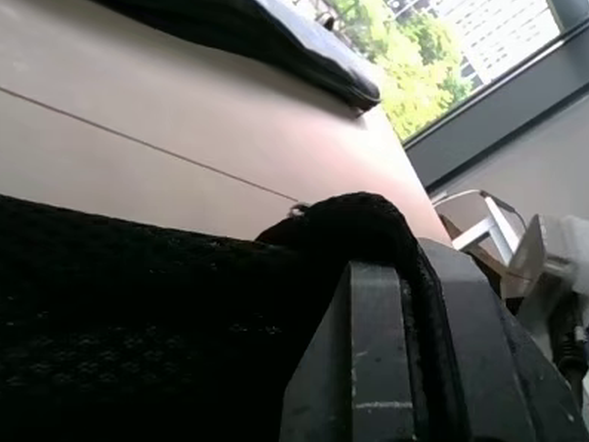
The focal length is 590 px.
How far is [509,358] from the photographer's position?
0.219 ft

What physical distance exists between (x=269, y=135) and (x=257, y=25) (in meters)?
0.10

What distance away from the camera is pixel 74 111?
0.30 meters

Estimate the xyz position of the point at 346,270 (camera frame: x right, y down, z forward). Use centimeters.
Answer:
(0.8, 0.7, 8.4)

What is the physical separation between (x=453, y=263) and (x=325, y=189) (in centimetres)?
44.0

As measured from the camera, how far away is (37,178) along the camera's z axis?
0.25 meters

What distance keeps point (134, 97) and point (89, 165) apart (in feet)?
0.27

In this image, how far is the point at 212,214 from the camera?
1.150ft

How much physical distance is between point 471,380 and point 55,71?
0.960ft

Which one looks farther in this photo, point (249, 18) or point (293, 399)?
point (249, 18)

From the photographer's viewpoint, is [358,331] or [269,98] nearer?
[358,331]

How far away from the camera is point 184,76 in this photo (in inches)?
16.55

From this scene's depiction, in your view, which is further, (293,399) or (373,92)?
(373,92)

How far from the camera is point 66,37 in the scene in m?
0.33

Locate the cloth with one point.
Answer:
[51, 362]

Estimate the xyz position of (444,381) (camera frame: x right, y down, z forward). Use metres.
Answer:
(0.017, 0.018, 0.065)

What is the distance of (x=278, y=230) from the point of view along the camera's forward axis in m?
0.10

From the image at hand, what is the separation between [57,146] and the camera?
10.78 inches
